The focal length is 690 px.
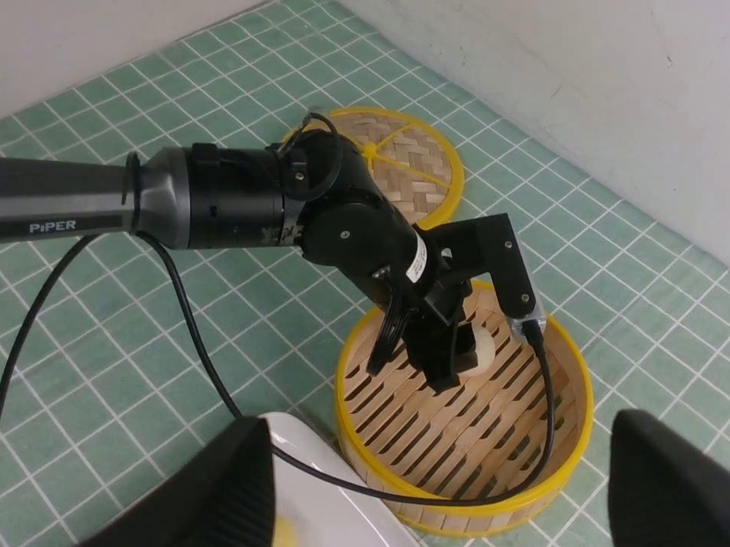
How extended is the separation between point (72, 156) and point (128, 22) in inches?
8.42

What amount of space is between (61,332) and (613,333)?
54.7cm

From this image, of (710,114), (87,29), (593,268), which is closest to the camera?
(710,114)

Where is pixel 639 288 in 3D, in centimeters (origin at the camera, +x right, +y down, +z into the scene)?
(29.9, 1.6, 73.6)

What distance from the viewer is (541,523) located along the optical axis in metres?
0.578

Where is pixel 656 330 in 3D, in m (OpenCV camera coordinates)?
(0.304, 0.060, 0.701)

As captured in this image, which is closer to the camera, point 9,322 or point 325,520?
point 325,520

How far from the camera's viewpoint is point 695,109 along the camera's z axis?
2.270 feet

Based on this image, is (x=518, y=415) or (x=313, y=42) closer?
(x=518, y=415)

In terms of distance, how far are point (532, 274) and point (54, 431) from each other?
1.607 feet

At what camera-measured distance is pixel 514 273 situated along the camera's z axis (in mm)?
481

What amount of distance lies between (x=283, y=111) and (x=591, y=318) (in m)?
0.467

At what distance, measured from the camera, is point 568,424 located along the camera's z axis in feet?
1.967

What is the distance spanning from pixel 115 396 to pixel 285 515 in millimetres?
197

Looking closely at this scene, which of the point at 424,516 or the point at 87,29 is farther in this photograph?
the point at 87,29

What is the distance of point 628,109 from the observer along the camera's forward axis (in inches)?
29.74

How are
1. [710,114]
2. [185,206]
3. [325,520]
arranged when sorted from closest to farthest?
[185,206] → [325,520] → [710,114]

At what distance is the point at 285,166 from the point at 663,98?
0.499 meters

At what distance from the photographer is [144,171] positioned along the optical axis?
0.372m

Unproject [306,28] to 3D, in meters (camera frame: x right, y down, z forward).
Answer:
(-0.083, -0.354, 1.014)

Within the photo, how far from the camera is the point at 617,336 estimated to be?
69.6cm

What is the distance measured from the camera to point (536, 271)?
0.747 meters

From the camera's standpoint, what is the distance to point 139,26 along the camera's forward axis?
3.098 feet
